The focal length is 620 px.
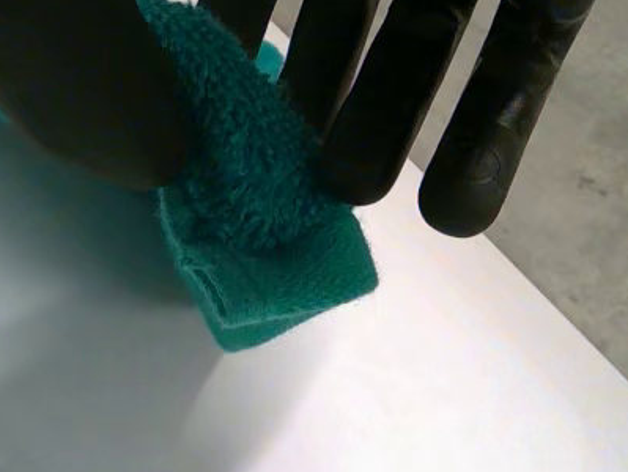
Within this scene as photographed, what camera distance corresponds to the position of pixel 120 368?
22.1cm

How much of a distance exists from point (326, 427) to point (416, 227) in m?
0.283

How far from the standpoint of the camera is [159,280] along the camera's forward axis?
265 mm

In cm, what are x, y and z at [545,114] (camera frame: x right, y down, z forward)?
(22.2, -11.8, 61.0)

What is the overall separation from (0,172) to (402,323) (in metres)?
0.246

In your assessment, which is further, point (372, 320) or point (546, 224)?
point (546, 224)

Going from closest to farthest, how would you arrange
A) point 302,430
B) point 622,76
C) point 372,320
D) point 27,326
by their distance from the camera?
1. point 27,326
2. point 302,430
3. point 372,320
4. point 622,76

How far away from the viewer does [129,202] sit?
28.6cm

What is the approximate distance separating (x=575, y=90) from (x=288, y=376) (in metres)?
0.451

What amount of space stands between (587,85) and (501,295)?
21.4 cm

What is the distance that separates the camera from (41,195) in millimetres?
250

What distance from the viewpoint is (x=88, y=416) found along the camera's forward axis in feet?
0.653

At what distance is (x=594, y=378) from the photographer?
577 millimetres

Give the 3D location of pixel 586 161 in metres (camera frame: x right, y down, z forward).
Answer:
(0.259, -0.072, 0.608)

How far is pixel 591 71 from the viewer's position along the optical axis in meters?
0.586

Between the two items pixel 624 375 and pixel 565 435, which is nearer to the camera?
pixel 565 435

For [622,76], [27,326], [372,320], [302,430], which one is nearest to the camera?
[27,326]

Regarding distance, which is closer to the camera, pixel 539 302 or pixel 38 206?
pixel 38 206

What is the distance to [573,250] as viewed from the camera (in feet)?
2.078

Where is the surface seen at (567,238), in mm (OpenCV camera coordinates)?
(250, 2, 633)

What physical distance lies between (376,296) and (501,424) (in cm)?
10.7

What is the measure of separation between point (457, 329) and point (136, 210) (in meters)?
0.252

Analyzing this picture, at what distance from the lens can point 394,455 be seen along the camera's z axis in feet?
0.967
